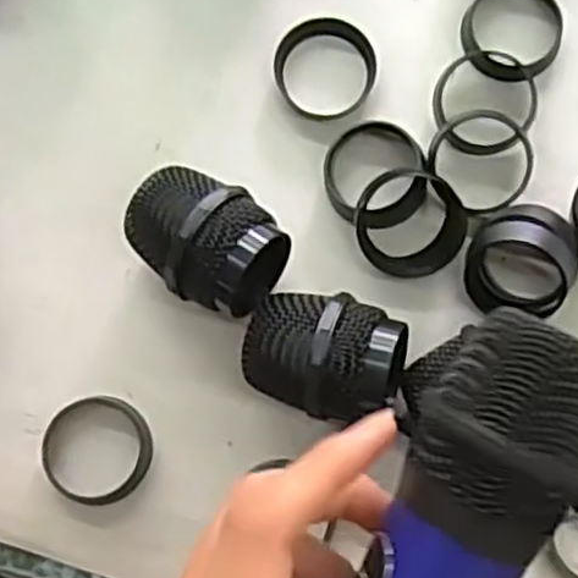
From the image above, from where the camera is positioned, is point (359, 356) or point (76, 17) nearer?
point (359, 356)

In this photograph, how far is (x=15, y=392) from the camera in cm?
36.7

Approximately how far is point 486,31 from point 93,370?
224 millimetres

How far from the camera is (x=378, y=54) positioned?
0.384m

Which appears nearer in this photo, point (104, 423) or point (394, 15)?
point (104, 423)

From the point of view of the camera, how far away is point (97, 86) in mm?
392

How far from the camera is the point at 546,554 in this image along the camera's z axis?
0.350 m

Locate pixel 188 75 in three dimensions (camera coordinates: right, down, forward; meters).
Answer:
(-0.044, -0.095, 0.392)

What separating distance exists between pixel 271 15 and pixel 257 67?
2.7cm

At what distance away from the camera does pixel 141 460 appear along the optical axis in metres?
0.355

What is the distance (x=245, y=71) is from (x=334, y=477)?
8.95 inches

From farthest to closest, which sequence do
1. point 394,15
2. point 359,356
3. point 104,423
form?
point 394,15, point 104,423, point 359,356

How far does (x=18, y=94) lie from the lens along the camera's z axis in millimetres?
390

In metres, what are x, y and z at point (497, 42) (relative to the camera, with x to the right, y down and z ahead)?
(0.091, -0.108, 0.381)

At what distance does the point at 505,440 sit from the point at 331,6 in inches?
9.69

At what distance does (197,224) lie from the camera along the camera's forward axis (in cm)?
32.9

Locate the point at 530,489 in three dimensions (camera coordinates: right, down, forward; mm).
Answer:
(61, 50, 217)

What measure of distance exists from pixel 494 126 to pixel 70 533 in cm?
24.4

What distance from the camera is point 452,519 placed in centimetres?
22.6

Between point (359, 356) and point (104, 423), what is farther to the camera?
point (104, 423)

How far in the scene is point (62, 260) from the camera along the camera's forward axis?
37.5 cm

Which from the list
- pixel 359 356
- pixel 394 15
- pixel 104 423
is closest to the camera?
pixel 359 356

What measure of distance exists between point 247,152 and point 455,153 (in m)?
0.090
